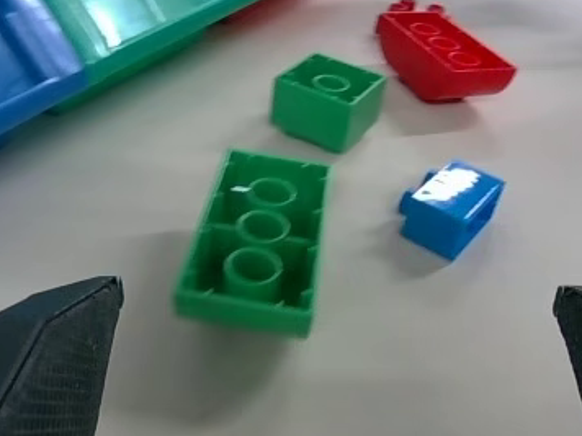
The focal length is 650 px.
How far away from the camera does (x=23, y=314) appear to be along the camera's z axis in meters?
0.077

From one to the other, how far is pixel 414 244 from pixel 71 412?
0.464 ft

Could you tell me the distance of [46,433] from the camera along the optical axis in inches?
2.74

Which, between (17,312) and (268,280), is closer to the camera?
(17,312)

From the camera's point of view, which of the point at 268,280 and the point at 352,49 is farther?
the point at 352,49

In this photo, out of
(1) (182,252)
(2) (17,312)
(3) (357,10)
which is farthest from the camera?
(3) (357,10)

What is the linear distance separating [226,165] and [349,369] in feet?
0.214

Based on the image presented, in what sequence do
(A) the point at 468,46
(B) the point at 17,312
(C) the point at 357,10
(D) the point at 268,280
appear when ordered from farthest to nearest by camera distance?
(C) the point at 357,10 → (A) the point at 468,46 → (D) the point at 268,280 → (B) the point at 17,312

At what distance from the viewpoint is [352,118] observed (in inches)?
9.02

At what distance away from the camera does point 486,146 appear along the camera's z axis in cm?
25.8

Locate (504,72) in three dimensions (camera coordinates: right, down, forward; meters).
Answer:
(0.087, -0.059, 0.265)

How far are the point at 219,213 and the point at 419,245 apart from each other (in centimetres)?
6.6

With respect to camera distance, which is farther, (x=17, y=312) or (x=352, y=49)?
(x=352, y=49)

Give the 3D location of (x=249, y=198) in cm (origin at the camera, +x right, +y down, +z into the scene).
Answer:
(-1.1, -0.5, 17.3)

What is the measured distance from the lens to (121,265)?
17.8cm

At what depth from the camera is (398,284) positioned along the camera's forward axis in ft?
0.609

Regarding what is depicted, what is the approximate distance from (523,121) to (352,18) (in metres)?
0.116

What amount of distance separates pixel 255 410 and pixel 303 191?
6.6 centimetres

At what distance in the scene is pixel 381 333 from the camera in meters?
0.169

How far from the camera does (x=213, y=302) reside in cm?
14.1

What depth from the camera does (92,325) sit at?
8.8 cm

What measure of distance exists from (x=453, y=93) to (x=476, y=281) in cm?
10.6

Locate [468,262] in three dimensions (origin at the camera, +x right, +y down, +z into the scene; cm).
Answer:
(5.5, 1.4, 19.8)
